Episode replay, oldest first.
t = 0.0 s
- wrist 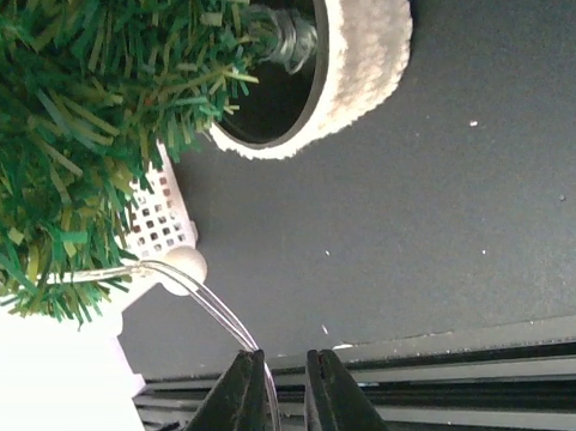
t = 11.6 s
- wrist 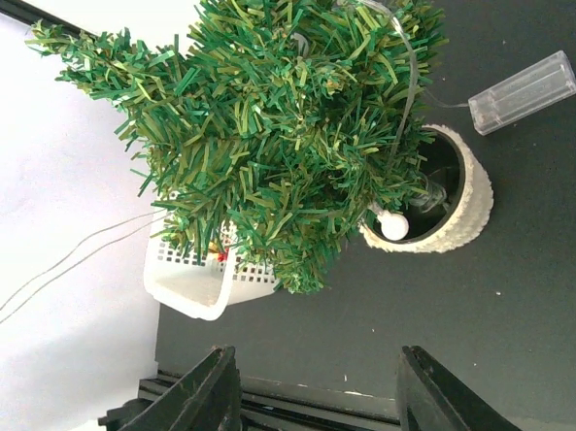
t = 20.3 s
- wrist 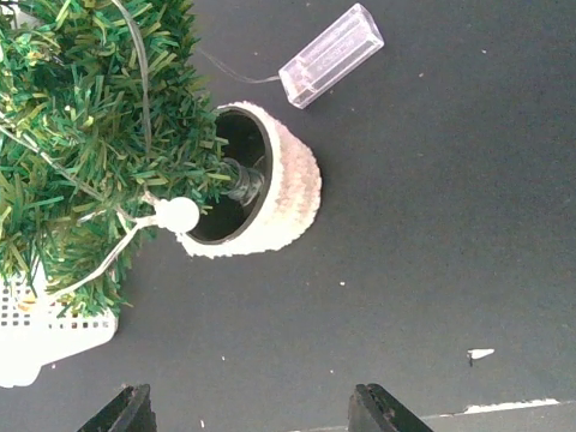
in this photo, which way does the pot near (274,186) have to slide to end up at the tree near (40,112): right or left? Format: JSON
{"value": "left"}
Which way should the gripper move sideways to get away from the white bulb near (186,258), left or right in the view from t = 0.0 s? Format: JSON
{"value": "right"}
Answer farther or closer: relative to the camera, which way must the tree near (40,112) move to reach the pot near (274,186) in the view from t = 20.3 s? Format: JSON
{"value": "farther"}
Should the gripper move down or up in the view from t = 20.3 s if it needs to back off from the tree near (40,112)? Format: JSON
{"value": "down"}
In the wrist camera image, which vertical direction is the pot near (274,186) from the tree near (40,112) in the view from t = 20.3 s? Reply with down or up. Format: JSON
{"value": "down"}
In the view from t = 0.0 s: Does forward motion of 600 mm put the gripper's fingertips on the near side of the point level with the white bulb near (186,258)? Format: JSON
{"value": false}
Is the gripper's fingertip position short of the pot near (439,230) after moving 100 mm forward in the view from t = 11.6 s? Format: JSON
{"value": true}
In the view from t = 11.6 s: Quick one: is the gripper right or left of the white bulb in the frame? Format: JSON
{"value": "left"}
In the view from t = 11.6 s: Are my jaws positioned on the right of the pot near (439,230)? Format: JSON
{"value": false}
